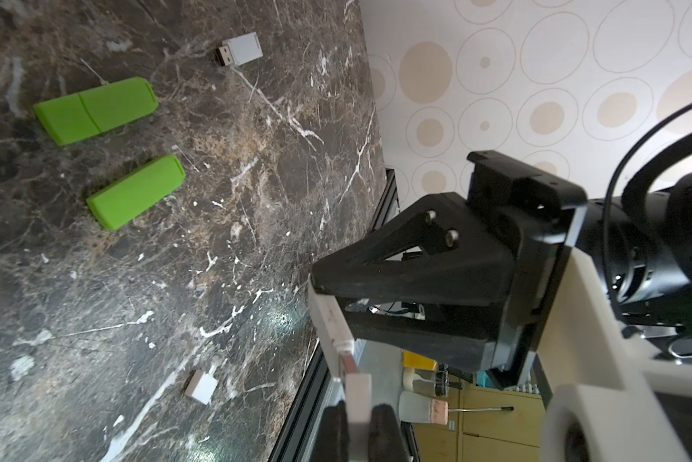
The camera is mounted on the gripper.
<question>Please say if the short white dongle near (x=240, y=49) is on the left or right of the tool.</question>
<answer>left</answer>
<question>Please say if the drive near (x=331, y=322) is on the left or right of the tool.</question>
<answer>left</answer>
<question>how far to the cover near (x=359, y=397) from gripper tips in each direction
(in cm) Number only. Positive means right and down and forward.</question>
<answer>+0.1, -0.8, +0.1</answer>
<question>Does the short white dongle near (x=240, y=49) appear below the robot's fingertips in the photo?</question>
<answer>no</answer>
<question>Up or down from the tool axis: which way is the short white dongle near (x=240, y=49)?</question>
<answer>up</answer>
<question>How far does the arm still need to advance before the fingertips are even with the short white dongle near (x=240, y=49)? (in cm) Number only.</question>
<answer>23.6</answer>
